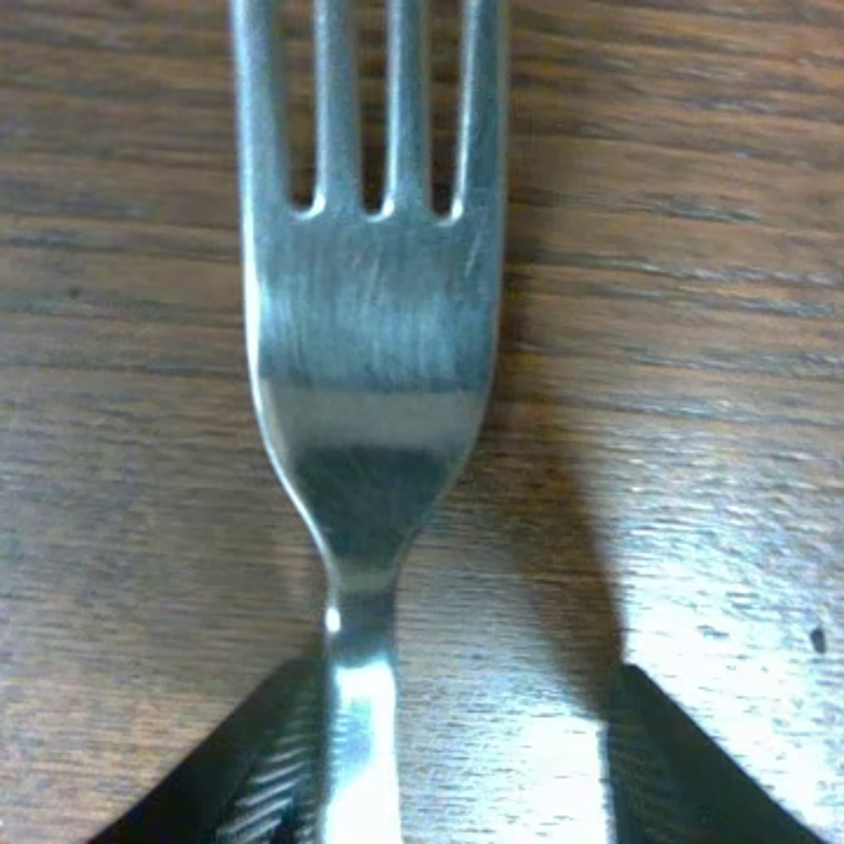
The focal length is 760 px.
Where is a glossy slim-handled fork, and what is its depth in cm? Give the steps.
Pixel: (373, 282)
Edge pixels: (261, 420), (479, 420)
Size in pixels = 479 - 261 = 218 px
Actual size: about 2.3 cm
Distance from the camera = focal length * actual size / size in pixels = 760 * 2.3 / 218 = 8.0 cm
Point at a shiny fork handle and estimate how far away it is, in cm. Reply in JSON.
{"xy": [357, 807], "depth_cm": 10.0}
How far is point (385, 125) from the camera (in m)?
0.075
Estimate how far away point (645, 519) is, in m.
0.091
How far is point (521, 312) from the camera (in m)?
0.083
